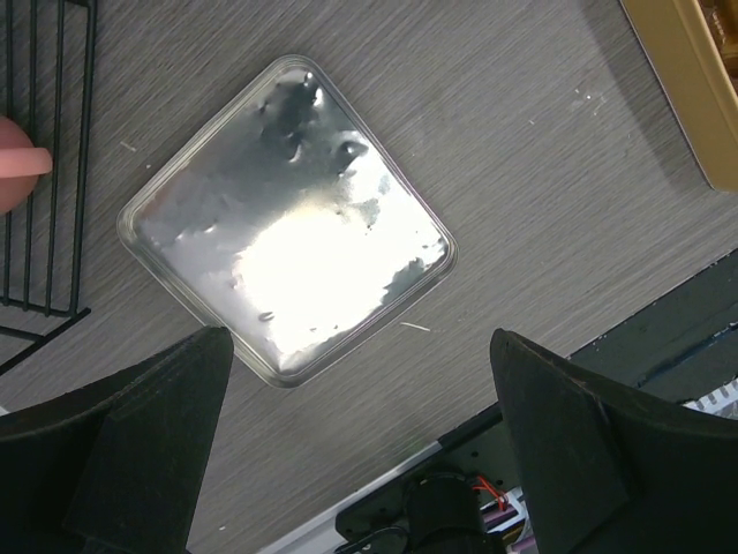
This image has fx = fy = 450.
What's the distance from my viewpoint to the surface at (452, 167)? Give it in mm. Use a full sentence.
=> From the viewpoint of this photo, the surface at (452, 167) is 315mm away.
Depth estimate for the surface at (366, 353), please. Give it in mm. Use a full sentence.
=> The estimated depth of the surface at (366, 353) from the camera is 365mm.
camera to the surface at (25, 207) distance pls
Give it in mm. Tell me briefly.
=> The surface at (25, 207) sits 315mm from the camera.
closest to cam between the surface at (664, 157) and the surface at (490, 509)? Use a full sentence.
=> Between the surface at (490, 509) and the surface at (664, 157), the nearer to the camera turns out to be the surface at (664, 157).
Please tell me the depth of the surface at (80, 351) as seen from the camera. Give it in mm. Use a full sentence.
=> The camera sees the surface at (80, 351) at a depth of 360mm.
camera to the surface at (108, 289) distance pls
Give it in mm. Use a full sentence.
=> In camera coordinates, the surface at (108, 289) has a depth of 342mm.
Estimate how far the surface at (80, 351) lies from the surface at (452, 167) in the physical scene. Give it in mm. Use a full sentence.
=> The actual distance between the surface at (452, 167) and the surface at (80, 351) is close to 324mm.
